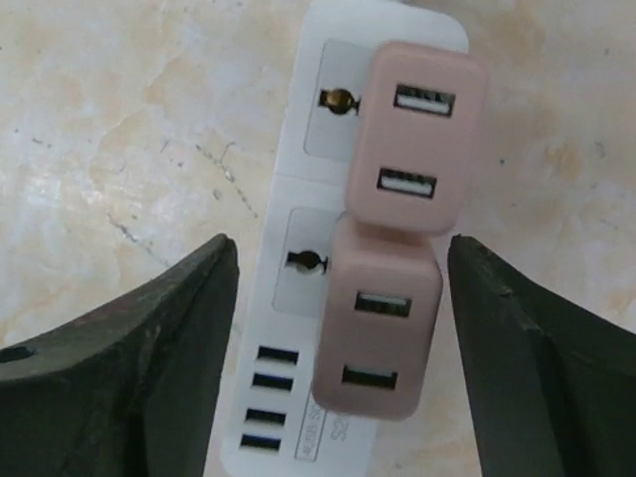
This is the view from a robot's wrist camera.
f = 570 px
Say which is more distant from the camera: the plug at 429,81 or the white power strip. the white power strip
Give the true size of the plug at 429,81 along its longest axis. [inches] around 1.5 inches
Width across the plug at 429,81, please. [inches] around 1.0 inches
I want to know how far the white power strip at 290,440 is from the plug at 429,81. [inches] around 5.1 inches
